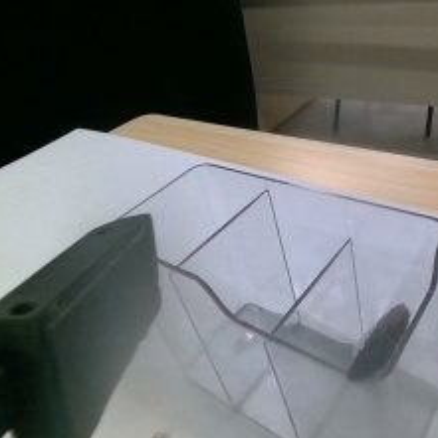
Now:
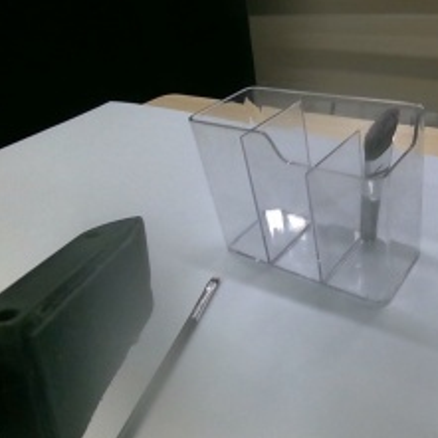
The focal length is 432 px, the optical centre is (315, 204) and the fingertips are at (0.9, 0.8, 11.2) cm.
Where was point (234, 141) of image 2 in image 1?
[165, 277]
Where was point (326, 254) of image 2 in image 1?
[302, 408]
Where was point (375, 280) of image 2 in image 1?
out of view
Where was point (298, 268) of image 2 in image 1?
[270, 420]
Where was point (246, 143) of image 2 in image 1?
[178, 285]
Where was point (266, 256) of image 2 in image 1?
[228, 399]
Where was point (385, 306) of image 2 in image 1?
out of view
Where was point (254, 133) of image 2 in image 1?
[185, 275]
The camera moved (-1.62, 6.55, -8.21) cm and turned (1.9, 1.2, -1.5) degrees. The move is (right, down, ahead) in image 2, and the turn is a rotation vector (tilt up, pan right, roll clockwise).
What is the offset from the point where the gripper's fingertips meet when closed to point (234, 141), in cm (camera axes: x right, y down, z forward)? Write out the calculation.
In image 1: (165, 277)
Lens distortion: small
With the camera's turn undone = (165, 277) rotated by (-1.9, -1.2, 1.5) degrees = (152, 288)
Shift in y = 288 - 141 = 147 px
Pixels from centre = 288 - 204 = 84 px
Depth = (focal length · move down - pixels from centre · move ahead) / shift = (432 · 6.55 - 84 · (-8.21)) / 147 = (2829.6 - (-689.64)) / 147 = 3519.24 / 147 = 23.9 cm
Right of the camera = (x - centre x) · depth / focal length = (234 - 315) · 23.9 / 432 = -4.5 cm
Down from the camera = (y - centre y) · depth / focal length = (141 - 204) · 23.9 / 432 = -3.5 cm
Offset = (right, down, depth) - fingertips = (-4.5, -3.5, 23.9) - (0.9, 0.8, 11.2) = (-5.4, -4.3, 12.7) cm
Between the fingers? no
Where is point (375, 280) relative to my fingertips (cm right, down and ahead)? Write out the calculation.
In image 1: out of view, so can't triangulate
Depth by eye ≈ 24.1 cm
Right of the camera = (x - centre x) · depth / focal length = (375 - 315) · 24.1 / 432 = 3.3 cm
Down from the camera = (y - centre y) · depth / focal length = (280 - 204) · 24.1 / 432 = 4.2 cm
Offset = (right, down, depth) - fingertips = (3.3, 4.2, 24.1) - (0.9, 0.8, 11.2) = (2.4, 3.4, 12.9) cm
Between the fingers? no
